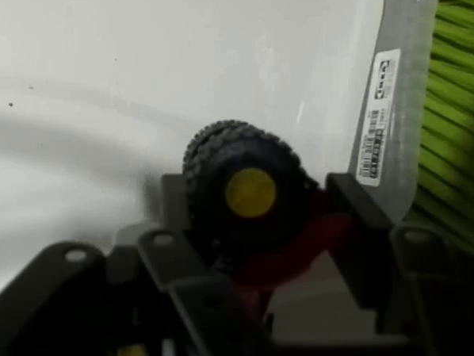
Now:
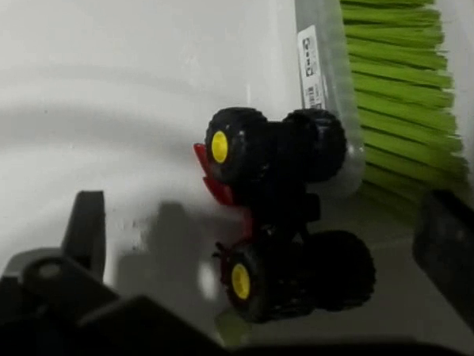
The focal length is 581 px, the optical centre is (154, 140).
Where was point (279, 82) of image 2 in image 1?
[342, 97]
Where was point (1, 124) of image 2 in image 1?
[67, 59]
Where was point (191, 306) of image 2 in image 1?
hidden
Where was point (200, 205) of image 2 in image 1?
hidden
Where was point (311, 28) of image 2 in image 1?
[395, 51]
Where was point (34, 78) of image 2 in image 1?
[112, 22]
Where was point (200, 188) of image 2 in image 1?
hidden
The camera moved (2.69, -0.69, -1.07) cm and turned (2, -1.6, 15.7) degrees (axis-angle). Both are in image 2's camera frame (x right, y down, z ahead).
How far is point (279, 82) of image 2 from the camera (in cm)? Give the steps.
Match in image 1: (342, 97)
Lens distortion: small
Without the rotation = (342, 97) rotated by (-2, 1.6, -15.7) degrees = (343, 65)
Disparity in x = 343 - 279 = 64 px
Pixels from centre = 343 - 154 = 189 px
Depth = (focal length * move right - pixels from centre * move ahead) / disparity = (581 * 2.69 - 189 * (-1.07)) / 64 = (1562.89 - (-202.23)) / 64 = 1765.12 / 64 = 27.6 cm
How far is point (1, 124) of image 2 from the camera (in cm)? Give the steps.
Match in image 1: (67, 59)
Lens distortion: small
Without the rotation = (67, 59) rotated by (-2, 1.6, -15.7) degrees = (68, 104)
Disparity in x = 68 - 1 = 67 px
Pixels from centre = 68 - 154 = -86 px
Depth = (focal length * move right - pixels from centre * move ahead) / disparity = (581 * 2.69 - (-86) * (-1.07)) / 67 = (1562.89 - 92.02) / 67 = 1470.87 / 67 = 22.0 cm
